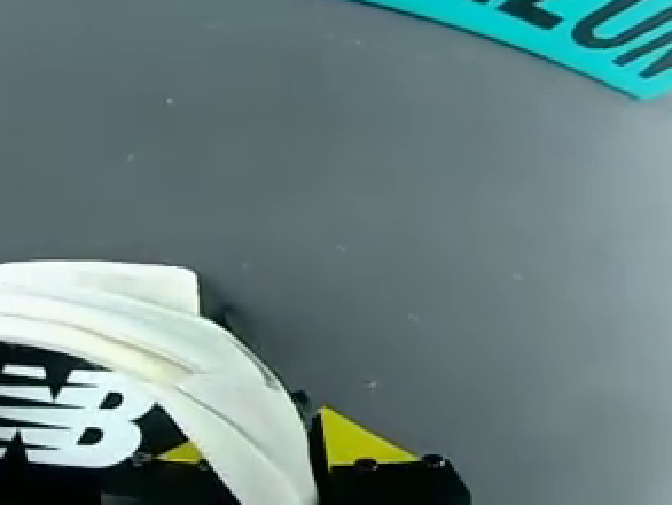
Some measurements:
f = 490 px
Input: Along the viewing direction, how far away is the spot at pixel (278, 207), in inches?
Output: Approximately 7.5 in
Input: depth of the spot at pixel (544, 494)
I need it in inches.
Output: Approximately 9.4 in
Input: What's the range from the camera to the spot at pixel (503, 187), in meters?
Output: Approximately 0.243 m
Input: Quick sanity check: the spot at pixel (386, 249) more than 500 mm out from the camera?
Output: No
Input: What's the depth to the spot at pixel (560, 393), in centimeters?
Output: Approximately 24.8 cm
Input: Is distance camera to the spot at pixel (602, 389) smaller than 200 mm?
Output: No
